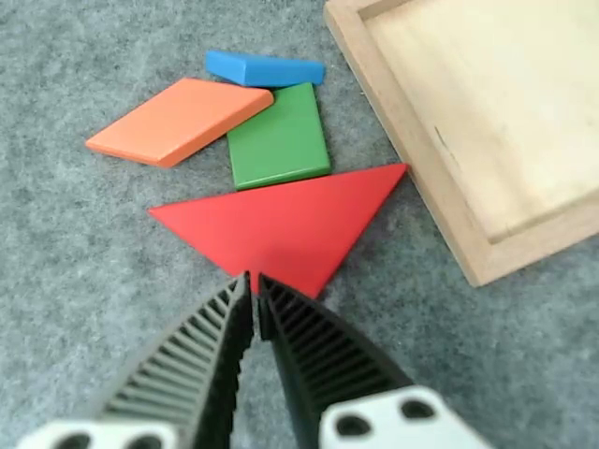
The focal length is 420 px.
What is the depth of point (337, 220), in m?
0.150
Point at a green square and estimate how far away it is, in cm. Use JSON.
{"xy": [277, 147], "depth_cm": 16.0}
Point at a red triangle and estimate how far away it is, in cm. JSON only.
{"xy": [292, 231], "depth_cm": 15.0}
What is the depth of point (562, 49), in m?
0.164
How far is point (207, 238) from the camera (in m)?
0.153
